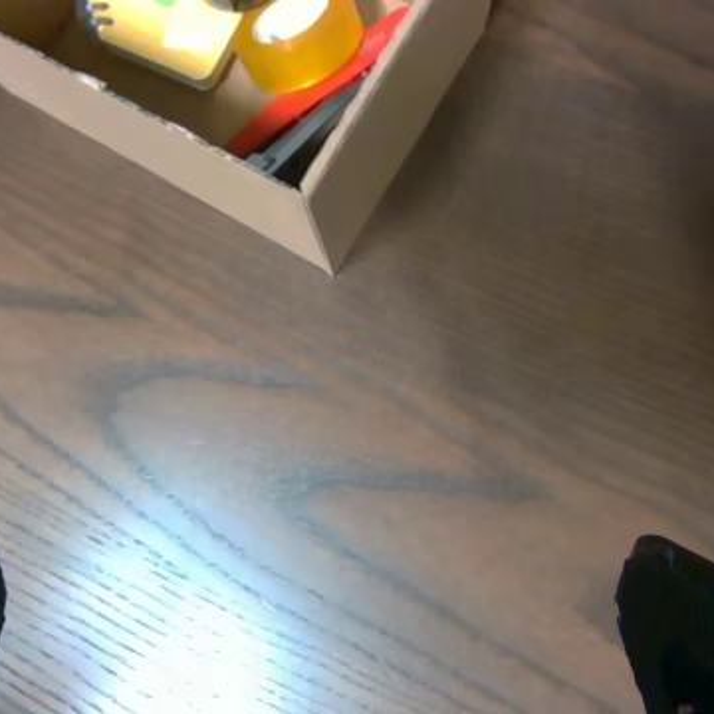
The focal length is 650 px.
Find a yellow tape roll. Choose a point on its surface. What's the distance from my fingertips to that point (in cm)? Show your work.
Where the fingertips would meet: pixel (300, 590), depth ≈ 9.5 cm
Yellow tape roll: pixel (300, 36), depth ≈ 25.8 cm
Ahead = object depth − fingertip depth = 25.8 − 9.5 = 16.3 cm
Right of the fingertips ≈ 0.0 cm
Down from the fingertips ≈ -16.2 cm
Straight-line distance = √(ahead² + right² + down²) = √(16.3² + 0.0² + (-16.2)²) = 23.0 cm
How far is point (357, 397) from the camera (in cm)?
28.2
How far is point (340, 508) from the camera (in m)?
0.28
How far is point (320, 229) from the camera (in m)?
0.22
